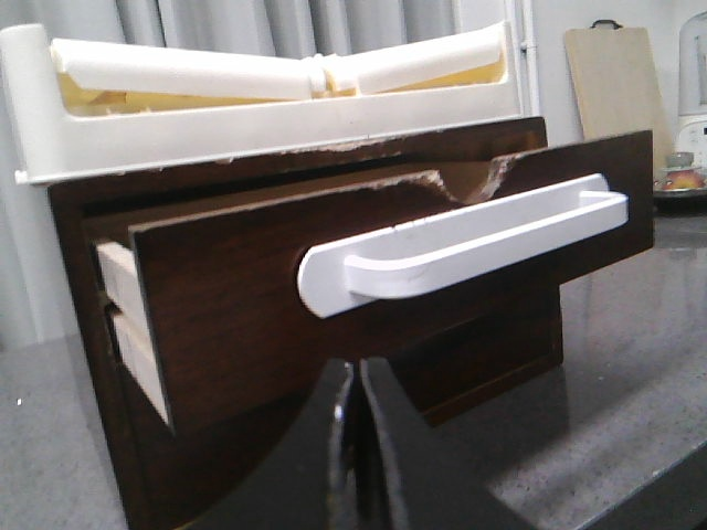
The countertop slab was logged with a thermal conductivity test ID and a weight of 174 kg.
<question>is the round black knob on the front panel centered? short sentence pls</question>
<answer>There's no round black knob there; the front panel has a long white bar handle.</answer>
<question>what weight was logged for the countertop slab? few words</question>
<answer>174 kg</answer>
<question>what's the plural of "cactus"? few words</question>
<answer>Cacti or cactuses</answer>
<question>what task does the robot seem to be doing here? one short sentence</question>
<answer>It seems to be opening or closing the drawer of a dark wooden cabinet.</answer>
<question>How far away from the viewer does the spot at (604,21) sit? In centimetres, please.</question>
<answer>136.1 centimeters</answer>
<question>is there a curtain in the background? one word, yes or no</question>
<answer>Yes</answer>
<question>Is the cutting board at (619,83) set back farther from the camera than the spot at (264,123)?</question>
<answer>yes</answer>
